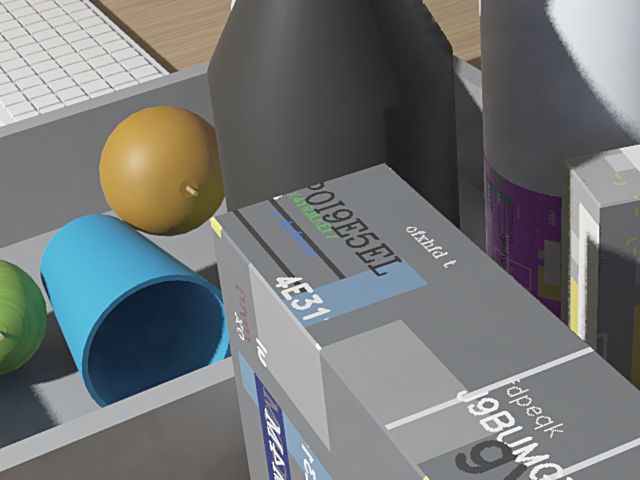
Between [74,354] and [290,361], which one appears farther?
[74,354]

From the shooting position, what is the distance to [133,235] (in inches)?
27.92

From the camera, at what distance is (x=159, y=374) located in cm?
71.2

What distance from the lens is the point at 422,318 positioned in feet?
1.23

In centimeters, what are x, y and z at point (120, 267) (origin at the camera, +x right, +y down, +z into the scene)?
(-9.7, 1.3, 66.9)

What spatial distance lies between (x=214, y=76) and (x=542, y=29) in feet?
0.41

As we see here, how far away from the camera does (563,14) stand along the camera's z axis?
505 mm

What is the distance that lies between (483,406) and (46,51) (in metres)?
0.79

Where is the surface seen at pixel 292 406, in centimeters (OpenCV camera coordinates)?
(-0.8, 4.9, 40.8)

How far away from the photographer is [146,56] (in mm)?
1037

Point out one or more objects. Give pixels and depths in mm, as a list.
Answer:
- cup (139,325): 739 mm

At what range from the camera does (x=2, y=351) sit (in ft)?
2.28

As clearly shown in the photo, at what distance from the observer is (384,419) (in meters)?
0.34

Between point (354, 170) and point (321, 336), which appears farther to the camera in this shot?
point (354, 170)

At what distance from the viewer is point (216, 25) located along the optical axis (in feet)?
3.64

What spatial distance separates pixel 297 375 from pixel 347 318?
0.03 meters

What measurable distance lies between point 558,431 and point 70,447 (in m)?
0.29

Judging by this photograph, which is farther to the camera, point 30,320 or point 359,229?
point 30,320
